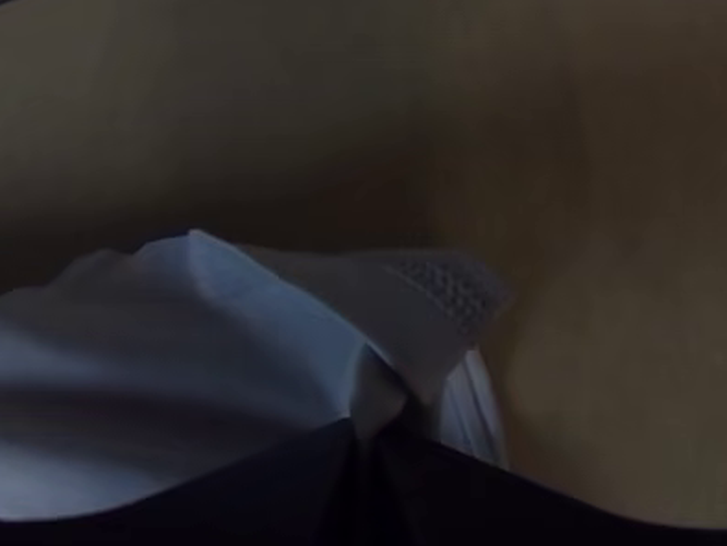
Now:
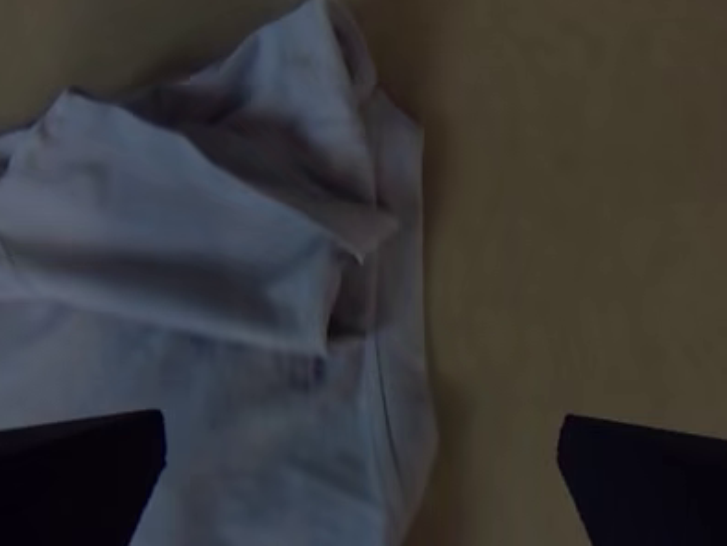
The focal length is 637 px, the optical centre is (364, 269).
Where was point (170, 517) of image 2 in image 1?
out of view
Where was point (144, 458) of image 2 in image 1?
on the gripper
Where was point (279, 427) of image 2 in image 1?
out of view
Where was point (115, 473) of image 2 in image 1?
on the gripper
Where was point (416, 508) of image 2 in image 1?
out of view
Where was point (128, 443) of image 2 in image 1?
on the gripper
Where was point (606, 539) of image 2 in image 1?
on the gripper
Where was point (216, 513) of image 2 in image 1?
out of view
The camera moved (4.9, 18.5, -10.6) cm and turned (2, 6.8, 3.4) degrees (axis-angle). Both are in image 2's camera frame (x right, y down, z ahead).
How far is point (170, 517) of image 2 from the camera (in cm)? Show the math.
Same point in image 1: out of view, so can't triangulate
Depth by eye ≈ 25.5 cm
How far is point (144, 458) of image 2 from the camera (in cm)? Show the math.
Same point in image 1: it moves with the camera, so can't triangulate
Depth by eye ≈ 9.8 cm
